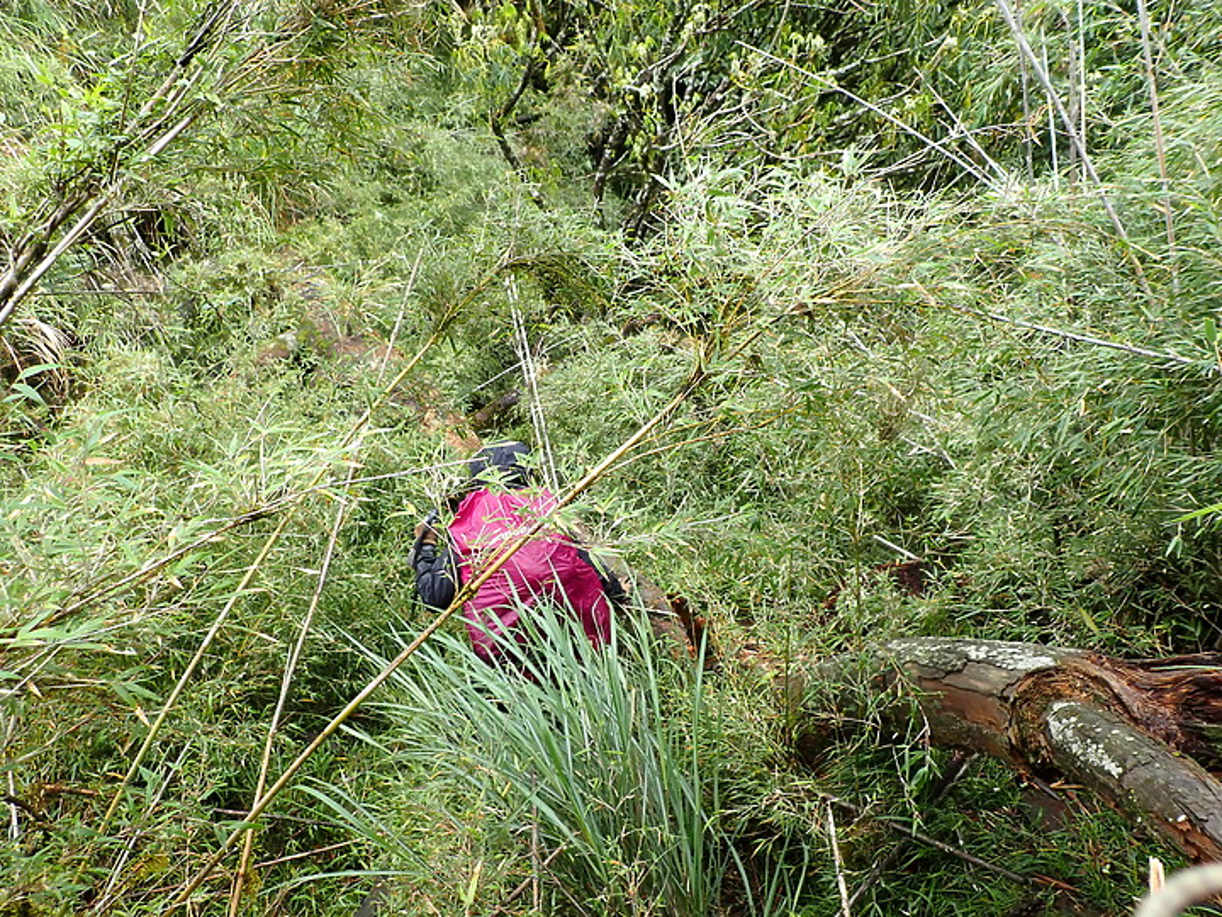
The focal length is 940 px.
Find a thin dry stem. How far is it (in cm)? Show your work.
Location: (837, 865)
Opposite edges: (829, 804), (847, 916)
Size in pixels = √((847 - 829)² + (916 - 804)²) = 113 px
Physical size ≈ 24.3 cm
Distance from the camera = focal length · physical size / size in pixels = 940 · 24.3 / 113 = 202.1 cm
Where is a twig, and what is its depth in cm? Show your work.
Location: (284, 693)
Opposite edges: (229, 914), (352, 466)
Size in pixels = √((352 - 229)² + (914 - 466)²) = 465 px
Physical size ≈ 107.9 cm
Distance from the camera = focal length · physical size / size in pixels = 940 · 107.9 / 465 = 218.1 cm
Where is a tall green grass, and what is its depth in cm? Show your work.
Location: (574, 766)
Opposite edges: (397, 675), (774, 888)
Size in pixels = √((774 - 397)² + (888 - 675)²) = 433 px
Physical size ≈ 107.1 cm
Distance from the camera = focal length · physical size / size in pixels = 940 · 107.1 / 433 = 232.5 cm
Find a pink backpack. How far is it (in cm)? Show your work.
Location: (523, 569)
Opposite edges: (462, 501), (594, 646)
Size in pixels = √((594 - 462)² + (646 - 501)²) = 196 px
Physical size ≈ 64.1 cm
Distance from the camera = focal length · physical size / size in pixels = 940 · 64.1 / 196 = 307.4 cm
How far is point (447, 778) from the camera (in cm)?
245.6
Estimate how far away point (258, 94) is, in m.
2.40
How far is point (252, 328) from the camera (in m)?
4.17
